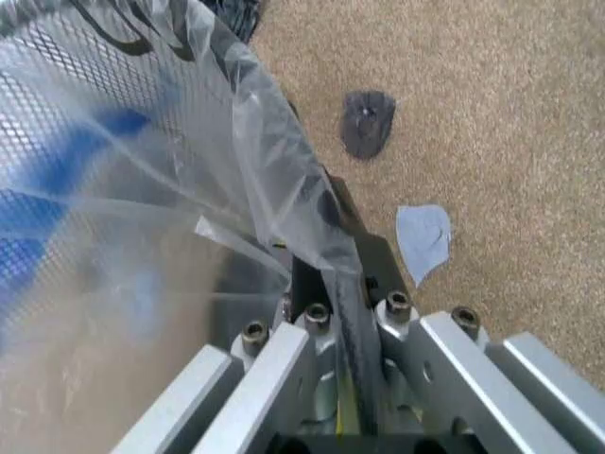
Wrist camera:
**Question:** I need to know: is the spot at (442, 402) over 20 centimeters from the camera? (yes/no)
**Answer:** No.

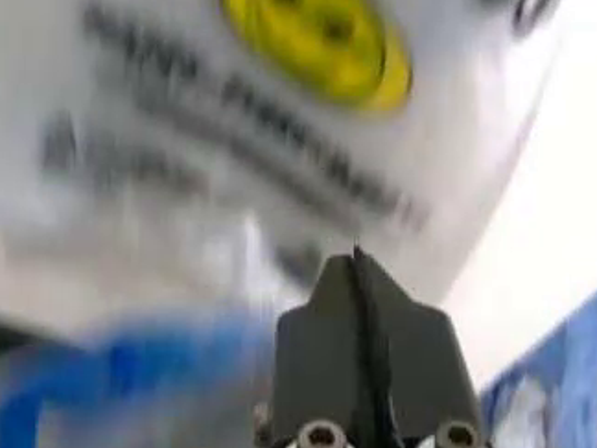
**Question:** I need to know: is the garbage bag @ (266, 48) over 20 centimeters from the camera? (yes/no)
**Answer:** Yes.

